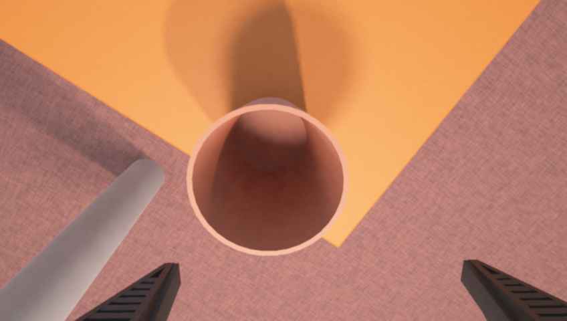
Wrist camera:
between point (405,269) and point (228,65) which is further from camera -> Point (405,269)
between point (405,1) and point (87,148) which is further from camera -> Point (87,148)
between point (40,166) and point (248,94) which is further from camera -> Point (40,166)
